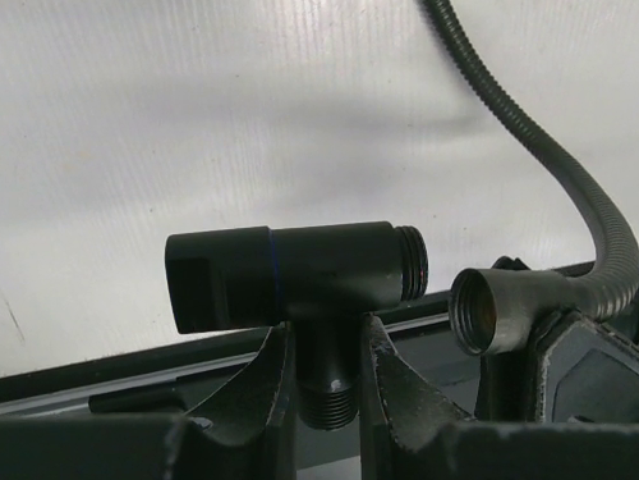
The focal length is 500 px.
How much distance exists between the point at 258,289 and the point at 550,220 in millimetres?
321

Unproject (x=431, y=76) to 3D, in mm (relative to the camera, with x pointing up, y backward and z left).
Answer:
(98, -303, -67)

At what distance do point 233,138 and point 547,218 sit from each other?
239 millimetres

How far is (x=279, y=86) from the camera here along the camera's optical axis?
288 mm

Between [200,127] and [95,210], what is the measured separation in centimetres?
8.1

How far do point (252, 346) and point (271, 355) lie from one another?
0.277 meters

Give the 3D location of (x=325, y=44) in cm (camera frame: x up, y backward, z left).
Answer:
(10.8, -28.2, -0.3)

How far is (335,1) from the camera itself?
273mm

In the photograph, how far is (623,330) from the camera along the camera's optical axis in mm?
449

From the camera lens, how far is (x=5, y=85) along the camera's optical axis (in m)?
0.262

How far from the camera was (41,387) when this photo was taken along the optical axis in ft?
1.178

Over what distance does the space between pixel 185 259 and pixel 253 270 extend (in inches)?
0.62

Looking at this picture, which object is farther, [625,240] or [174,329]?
[174,329]

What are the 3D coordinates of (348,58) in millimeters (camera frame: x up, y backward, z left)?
(102, -288, -16)

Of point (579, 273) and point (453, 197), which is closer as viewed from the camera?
point (453, 197)

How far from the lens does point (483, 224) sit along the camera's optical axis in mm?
364

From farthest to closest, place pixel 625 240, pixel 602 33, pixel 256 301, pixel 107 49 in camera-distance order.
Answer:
pixel 602 33 > pixel 107 49 > pixel 625 240 > pixel 256 301

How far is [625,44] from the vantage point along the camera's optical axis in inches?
12.49

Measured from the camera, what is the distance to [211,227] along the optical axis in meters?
0.323

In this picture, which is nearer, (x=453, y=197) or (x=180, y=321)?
(x=180, y=321)

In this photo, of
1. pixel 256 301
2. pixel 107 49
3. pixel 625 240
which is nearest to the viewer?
pixel 256 301

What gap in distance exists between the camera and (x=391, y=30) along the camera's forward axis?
0.936 ft

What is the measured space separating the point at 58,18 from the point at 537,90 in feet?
0.904
